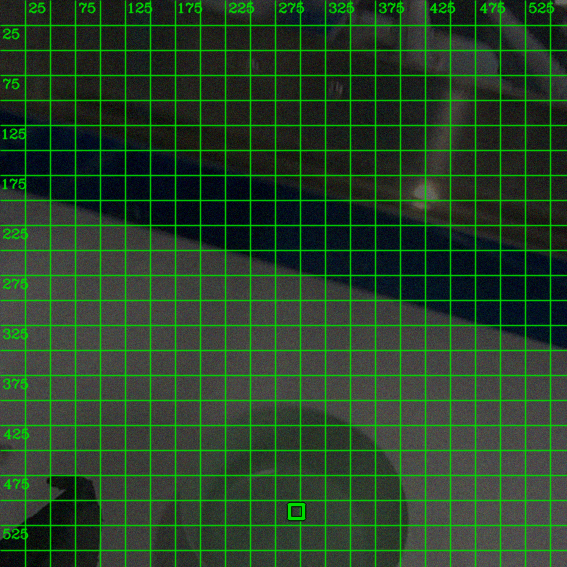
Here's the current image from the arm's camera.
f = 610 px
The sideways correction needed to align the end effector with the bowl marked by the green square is 0.014 m left.
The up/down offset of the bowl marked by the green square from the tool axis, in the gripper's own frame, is 0.181 m down.
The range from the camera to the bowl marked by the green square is 0.356 m.
